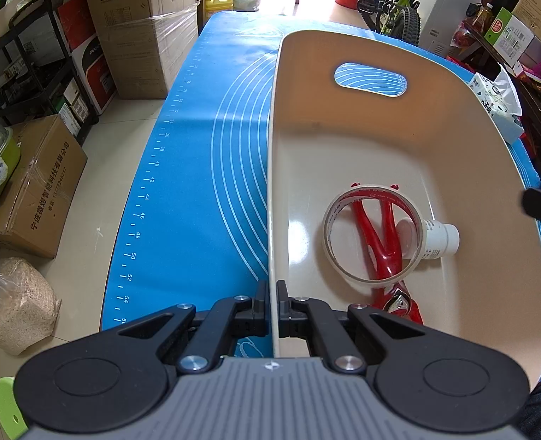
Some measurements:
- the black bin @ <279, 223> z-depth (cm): Not found
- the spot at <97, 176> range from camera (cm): 76
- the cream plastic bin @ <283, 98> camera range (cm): 24
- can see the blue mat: YES
